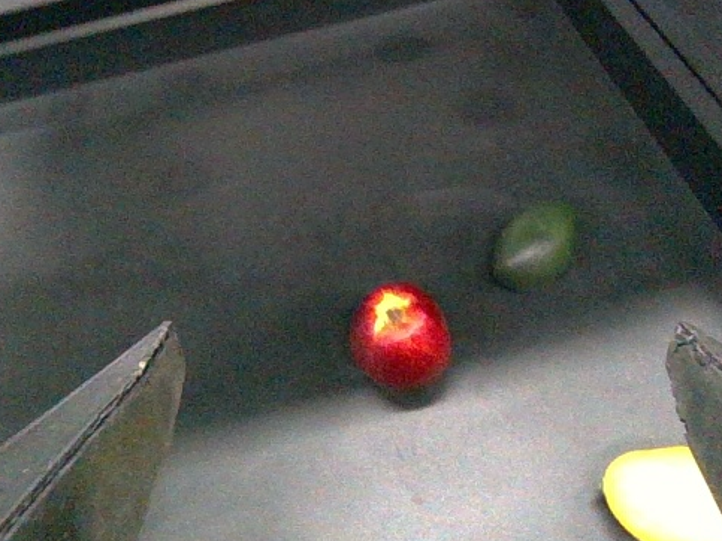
From the camera's view, which of left or right makes the statement 'the dark green fruit @ (534, 253) lies to the ___ of the red apple @ (398, 331)' true? -> Right
To drag the dark green fruit @ (534, 253) away from the red apple @ (398, 331), should I pull it rightward in the picture? -> Yes
